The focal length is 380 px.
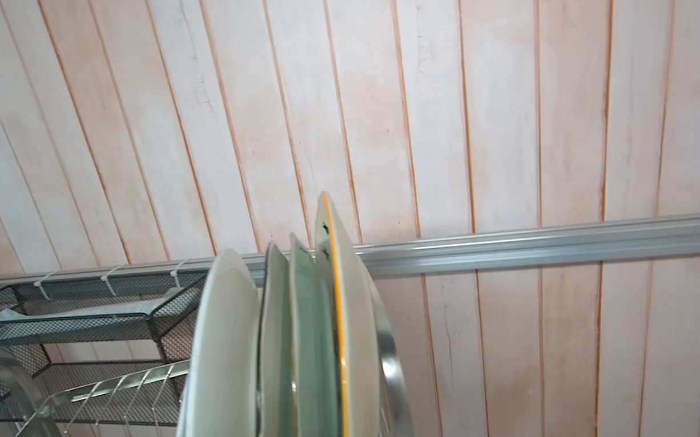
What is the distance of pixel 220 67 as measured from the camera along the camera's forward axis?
489 millimetres

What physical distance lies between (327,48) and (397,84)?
0.088 m

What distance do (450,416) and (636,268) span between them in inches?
11.84

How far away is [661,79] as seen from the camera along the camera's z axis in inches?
14.67

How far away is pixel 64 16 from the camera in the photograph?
52.1 cm

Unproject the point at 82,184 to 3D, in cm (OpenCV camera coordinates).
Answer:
(-37.5, -4.2, 57.8)

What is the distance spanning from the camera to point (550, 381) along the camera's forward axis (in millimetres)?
470

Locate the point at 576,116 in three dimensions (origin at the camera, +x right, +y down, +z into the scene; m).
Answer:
(0.245, -0.102, 0.402)

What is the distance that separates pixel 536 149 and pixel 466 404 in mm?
332

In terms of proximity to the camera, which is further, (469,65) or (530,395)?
(530,395)

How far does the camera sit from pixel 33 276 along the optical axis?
1.978 feet

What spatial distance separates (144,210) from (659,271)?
66.4 centimetres

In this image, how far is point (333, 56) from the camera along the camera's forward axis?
45.3 cm

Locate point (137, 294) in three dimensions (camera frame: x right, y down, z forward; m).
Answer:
(-0.286, 0.098, 0.540)

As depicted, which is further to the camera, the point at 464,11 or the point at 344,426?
the point at 464,11

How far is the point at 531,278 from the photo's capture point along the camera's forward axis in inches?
17.78

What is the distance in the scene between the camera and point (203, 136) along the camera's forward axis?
516 millimetres

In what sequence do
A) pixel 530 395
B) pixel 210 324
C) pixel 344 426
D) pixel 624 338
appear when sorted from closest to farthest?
pixel 344 426 < pixel 210 324 < pixel 624 338 < pixel 530 395

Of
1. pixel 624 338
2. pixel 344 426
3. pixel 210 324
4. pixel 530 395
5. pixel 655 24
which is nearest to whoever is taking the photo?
pixel 344 426

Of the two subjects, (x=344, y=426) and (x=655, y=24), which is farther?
(x=655, y=24)

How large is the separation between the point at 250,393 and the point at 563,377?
439 millimetres

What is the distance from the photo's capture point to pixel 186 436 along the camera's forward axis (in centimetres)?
17.7

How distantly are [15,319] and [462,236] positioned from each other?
0.567m
